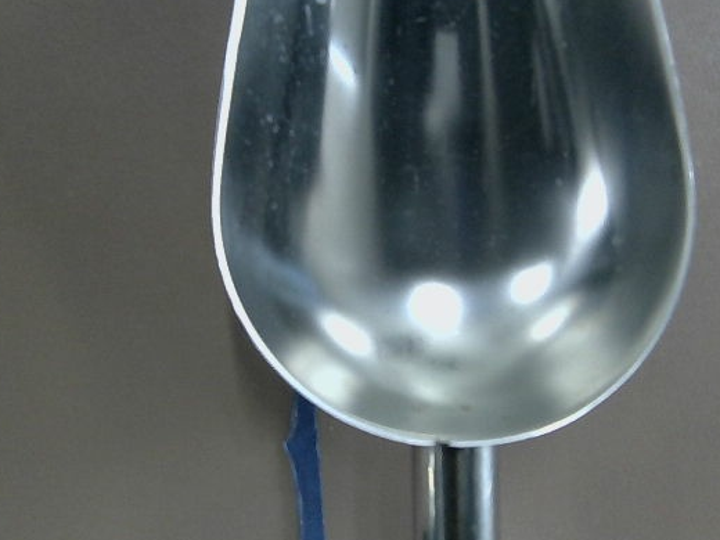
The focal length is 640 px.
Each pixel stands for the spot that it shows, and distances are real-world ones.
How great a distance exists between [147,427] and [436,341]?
9.1 cm

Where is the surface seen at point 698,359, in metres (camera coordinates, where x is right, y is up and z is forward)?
(0.097, -0.026, 0.184)

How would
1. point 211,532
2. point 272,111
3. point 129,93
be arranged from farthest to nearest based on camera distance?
1. point 211,532
2. point 129,93
3. point 272,111

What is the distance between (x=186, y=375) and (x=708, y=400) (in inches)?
5.92

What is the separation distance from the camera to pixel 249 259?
0.14 m

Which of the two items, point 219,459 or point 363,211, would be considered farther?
point 219,459

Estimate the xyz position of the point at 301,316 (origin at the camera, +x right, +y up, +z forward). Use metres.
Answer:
(-0.013, -0.011, 0.146)

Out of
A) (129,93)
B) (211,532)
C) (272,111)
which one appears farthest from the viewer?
(211,532)

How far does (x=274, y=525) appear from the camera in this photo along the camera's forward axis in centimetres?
18.9

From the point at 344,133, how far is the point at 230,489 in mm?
108

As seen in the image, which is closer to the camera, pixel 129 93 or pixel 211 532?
pixel 129 93

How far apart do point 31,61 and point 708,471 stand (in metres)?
0.22

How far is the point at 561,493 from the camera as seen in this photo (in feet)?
0.62

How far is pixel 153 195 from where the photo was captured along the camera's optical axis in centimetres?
17.2

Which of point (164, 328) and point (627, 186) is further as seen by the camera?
point (164, 328)

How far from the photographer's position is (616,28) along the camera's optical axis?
0.15 metres

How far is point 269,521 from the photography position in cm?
18.9

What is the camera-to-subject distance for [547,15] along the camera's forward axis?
0.15 meters

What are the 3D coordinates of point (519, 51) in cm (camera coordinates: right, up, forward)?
(3.8, 5.2, 15.3)

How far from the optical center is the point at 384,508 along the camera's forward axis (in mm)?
189

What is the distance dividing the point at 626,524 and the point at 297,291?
12.6cm

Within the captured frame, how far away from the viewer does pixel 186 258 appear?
6.90 inches
